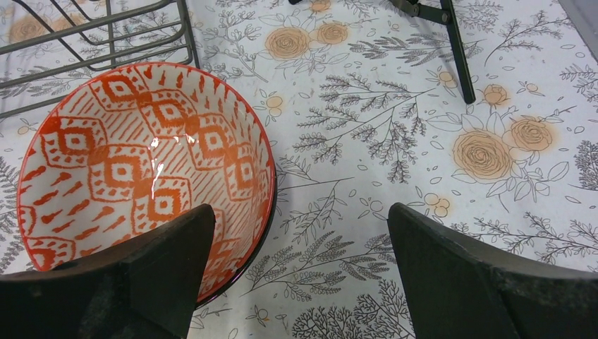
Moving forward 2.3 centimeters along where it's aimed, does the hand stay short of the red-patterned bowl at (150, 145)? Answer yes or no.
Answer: yes
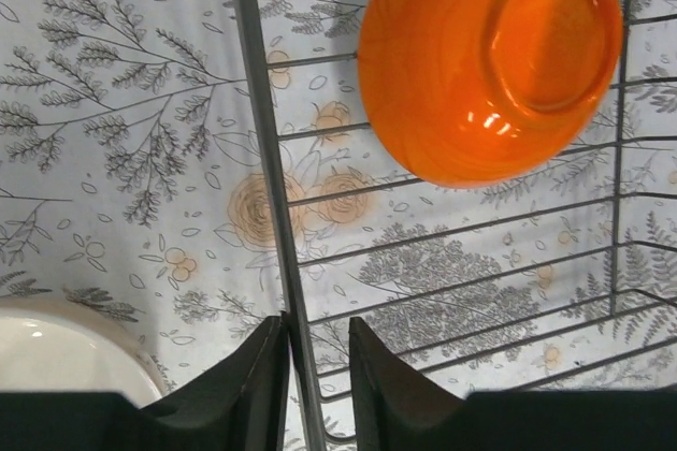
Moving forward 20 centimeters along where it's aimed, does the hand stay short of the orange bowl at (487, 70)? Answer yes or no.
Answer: no
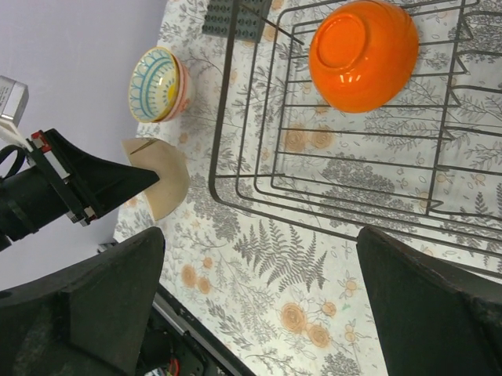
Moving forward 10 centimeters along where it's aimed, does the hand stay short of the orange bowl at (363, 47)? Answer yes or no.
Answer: yes
